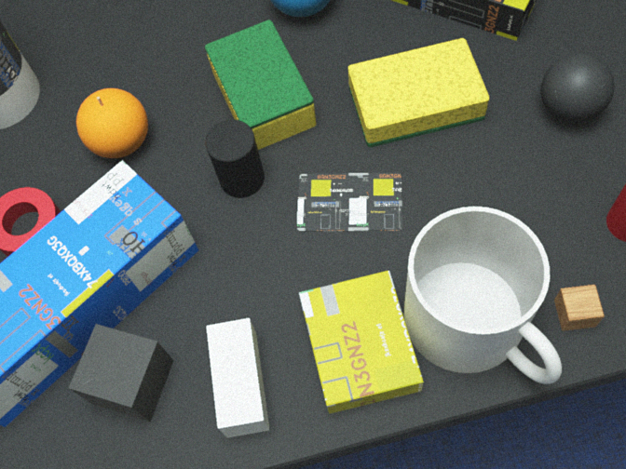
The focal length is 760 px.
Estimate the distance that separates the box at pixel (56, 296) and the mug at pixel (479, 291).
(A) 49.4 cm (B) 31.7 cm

B

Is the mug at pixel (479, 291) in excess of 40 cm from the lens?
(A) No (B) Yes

B

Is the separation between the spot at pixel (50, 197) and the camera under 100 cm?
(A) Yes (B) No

A

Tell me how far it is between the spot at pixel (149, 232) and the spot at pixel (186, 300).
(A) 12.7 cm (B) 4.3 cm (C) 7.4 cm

C

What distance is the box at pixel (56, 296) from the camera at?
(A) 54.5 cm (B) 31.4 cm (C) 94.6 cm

A

